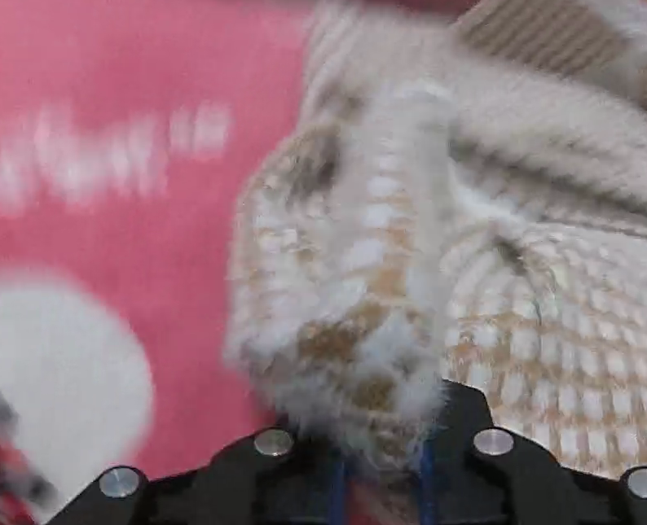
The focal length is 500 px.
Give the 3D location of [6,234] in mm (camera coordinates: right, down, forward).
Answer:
(-146, -10, 198)

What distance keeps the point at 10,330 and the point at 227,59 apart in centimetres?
23.3

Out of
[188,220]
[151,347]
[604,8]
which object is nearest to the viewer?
[151,347]

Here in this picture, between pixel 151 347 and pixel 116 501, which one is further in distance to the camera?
pixel 151 347

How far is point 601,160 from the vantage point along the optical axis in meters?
0.262

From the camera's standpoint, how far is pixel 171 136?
0.855 ft

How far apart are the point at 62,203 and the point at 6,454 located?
0.120 meters

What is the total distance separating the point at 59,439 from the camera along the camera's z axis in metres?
0.151

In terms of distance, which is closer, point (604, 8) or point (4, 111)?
point (4, 111)

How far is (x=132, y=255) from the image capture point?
0.677 feet

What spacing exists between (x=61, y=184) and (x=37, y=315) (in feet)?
0.250

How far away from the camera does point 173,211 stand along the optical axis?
8.93 inches

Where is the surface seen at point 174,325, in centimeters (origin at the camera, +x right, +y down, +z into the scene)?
(-5.8, 2.5, 18.9)

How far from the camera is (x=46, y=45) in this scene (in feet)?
1.011

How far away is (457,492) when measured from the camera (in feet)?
0.236

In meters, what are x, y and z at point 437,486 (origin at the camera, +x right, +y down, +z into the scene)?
(0.017, 0.036, 0.074)

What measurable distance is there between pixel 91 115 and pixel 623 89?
1.329 feet

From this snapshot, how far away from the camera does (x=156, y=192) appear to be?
0.761 ft

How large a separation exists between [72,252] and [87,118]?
10.2 cm

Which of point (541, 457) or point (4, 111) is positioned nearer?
point (541, 457)

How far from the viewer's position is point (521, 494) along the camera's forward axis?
66 millimetres

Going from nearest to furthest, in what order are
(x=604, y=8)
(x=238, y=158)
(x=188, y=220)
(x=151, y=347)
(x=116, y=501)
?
(x=116, y=501) → (x=151, y=347) → (x=188, y=220) → (x=238, y=158) → (x=604, y=8)

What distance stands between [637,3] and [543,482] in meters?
0.443
